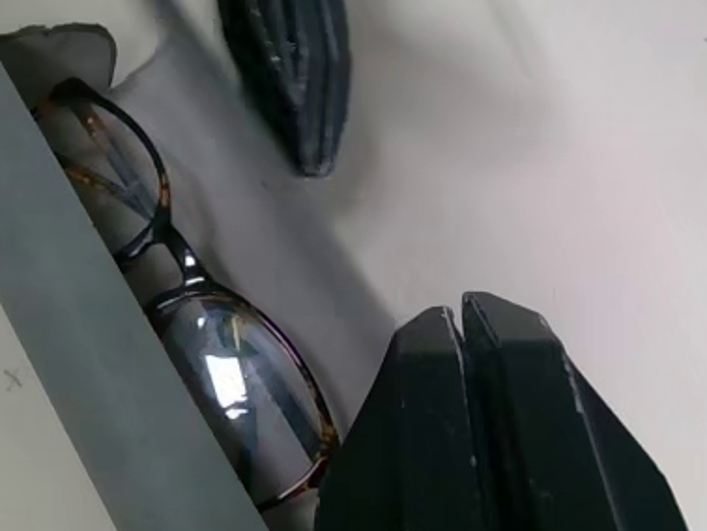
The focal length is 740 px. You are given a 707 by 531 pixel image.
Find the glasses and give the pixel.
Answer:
(189, 316)

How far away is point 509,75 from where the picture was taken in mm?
320

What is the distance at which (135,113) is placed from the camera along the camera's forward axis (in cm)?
21.8

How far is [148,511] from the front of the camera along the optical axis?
0.440 ft

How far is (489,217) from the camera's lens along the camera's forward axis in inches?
10.20

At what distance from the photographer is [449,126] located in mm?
282

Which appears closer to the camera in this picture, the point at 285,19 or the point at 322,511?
the point at 322,511

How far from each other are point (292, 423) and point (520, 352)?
3.80 inches

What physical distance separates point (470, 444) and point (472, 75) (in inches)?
10.44

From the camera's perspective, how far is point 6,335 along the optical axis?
0.583ft

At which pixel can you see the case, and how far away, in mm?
(58, 309), 147 mm

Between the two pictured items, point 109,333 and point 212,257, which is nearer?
point 109,333

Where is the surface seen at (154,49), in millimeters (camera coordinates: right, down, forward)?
(-61, -67, 232)

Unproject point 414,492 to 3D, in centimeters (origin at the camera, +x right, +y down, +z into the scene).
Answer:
(0.5, 1.9, 6.1)

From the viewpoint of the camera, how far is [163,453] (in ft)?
0.444

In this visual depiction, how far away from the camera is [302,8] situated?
202 millimetres

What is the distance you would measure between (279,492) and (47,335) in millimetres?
58

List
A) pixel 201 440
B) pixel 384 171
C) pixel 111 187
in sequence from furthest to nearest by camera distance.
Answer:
pixel 384 171 → pixel 111 187 → pixel 201 440

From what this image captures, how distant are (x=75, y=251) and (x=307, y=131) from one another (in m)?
0.080
